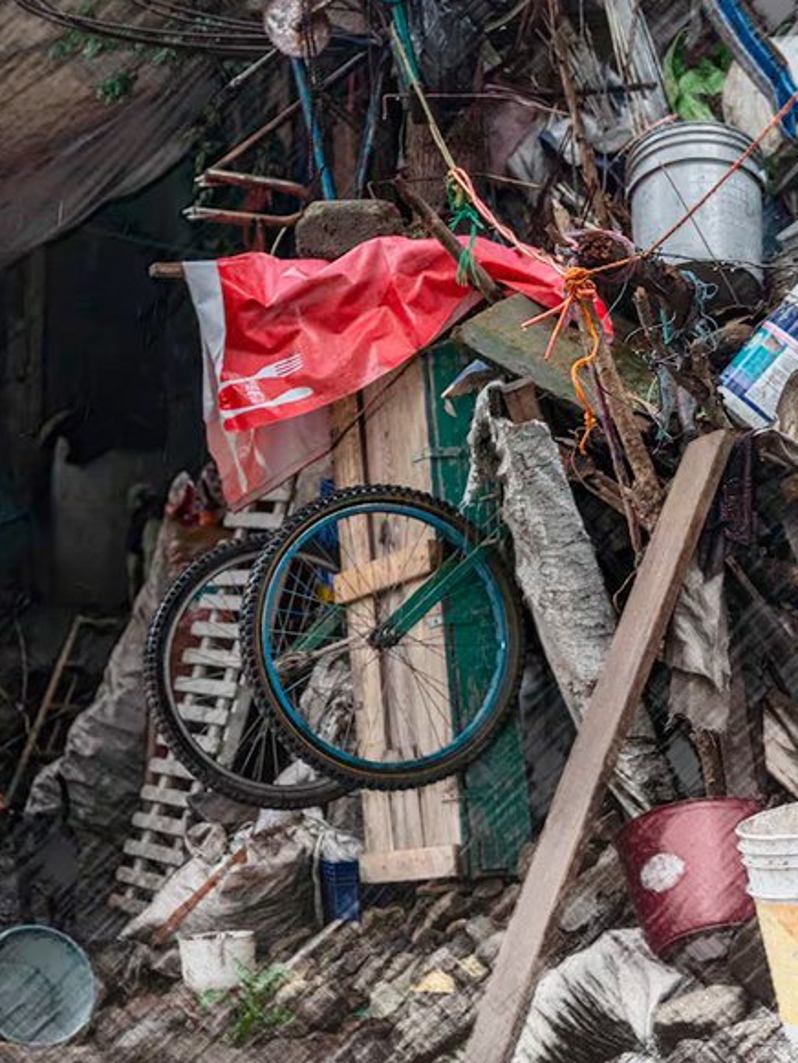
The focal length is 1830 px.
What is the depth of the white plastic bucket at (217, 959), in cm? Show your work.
Edges: (180, 963), (257, 963)
Real size ≈ 24.3 cm
Size in the image = 257 - 180 = 77 px
Distance = focal length * real size / size in the image = 1830 * 24.3 / 77 = 577.5 cm
